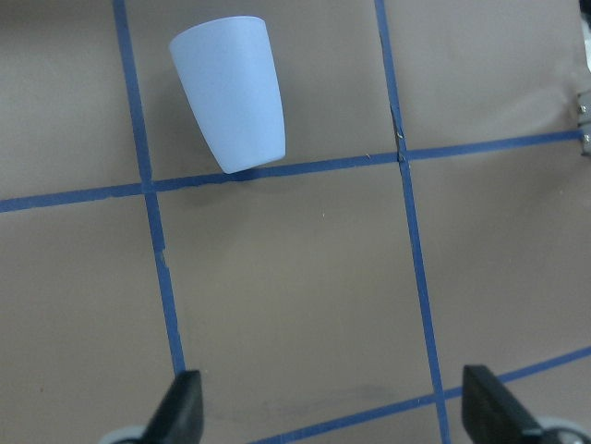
foreground pick, the spot at 381,241 vs the spot at 41,212 = spot at 41,212
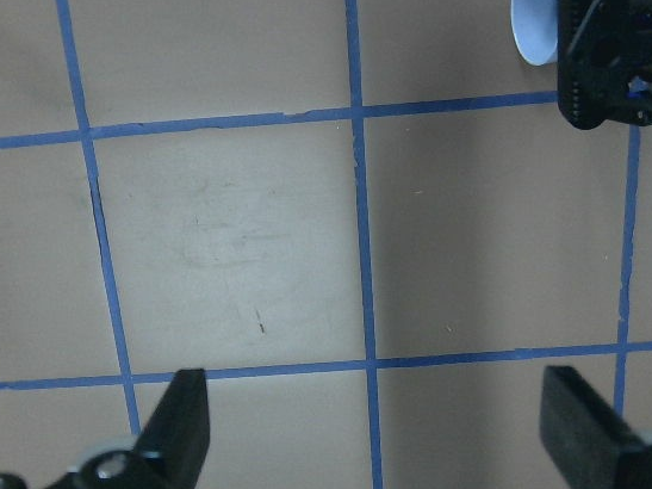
foreground pick, the spot at 290,445 vs the spot at 335,99 = spot at 335,99
